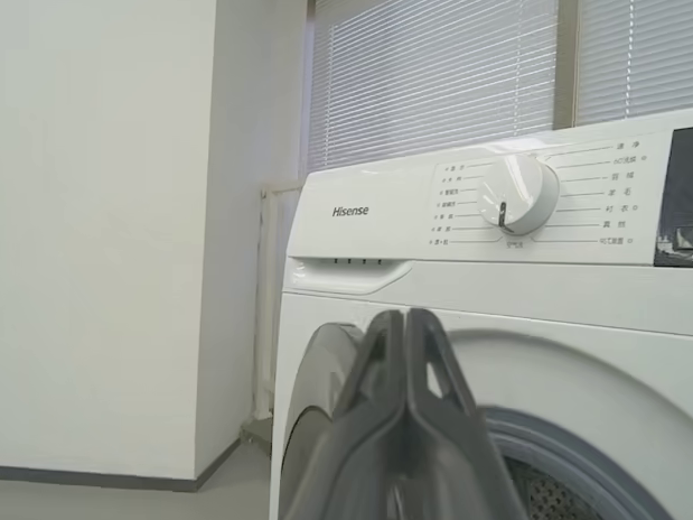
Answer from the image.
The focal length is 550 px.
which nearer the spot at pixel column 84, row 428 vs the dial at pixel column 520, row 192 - The dial at pixel column 520, row 192
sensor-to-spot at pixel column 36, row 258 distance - 143 cm
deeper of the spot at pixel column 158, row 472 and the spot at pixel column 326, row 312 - The spot at pixel column 158, row 472
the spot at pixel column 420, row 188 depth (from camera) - 39 cm
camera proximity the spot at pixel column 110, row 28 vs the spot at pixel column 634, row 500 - The spot at pixel column 634, row 500
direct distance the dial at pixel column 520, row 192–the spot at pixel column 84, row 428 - 144 cm
